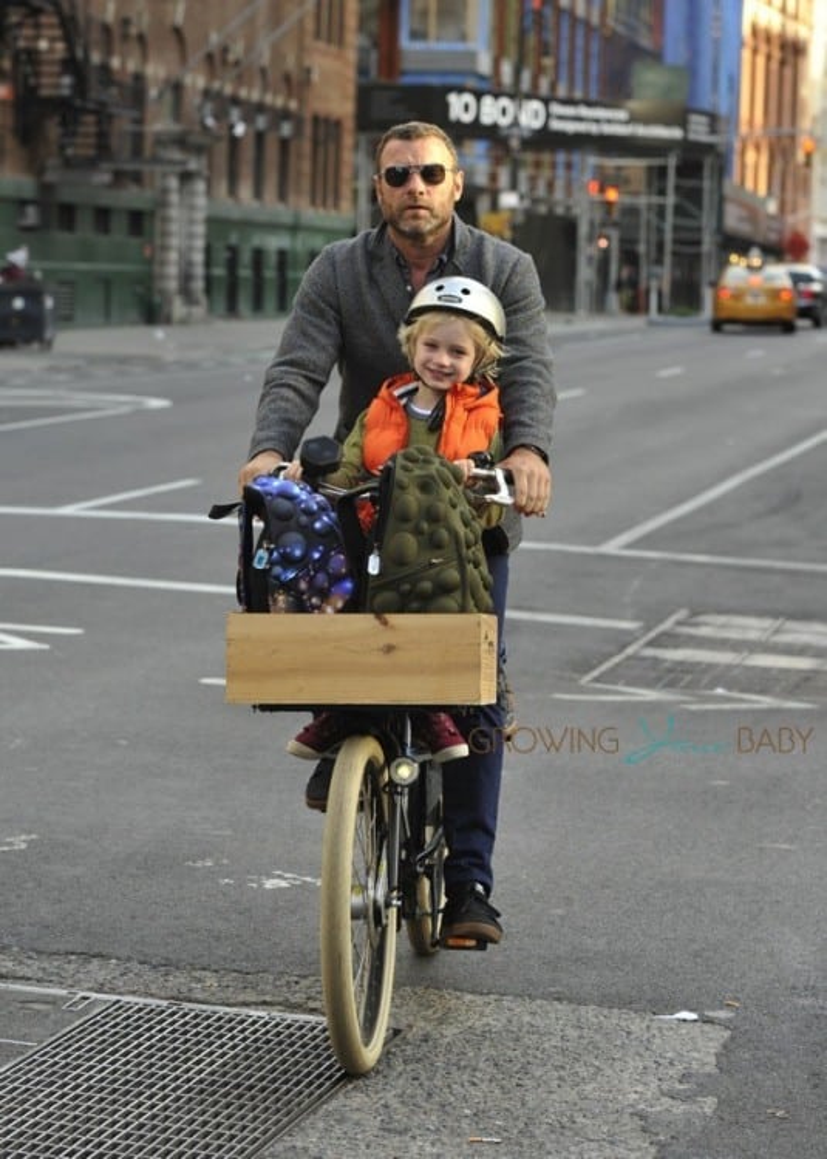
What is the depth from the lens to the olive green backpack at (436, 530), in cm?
553.5
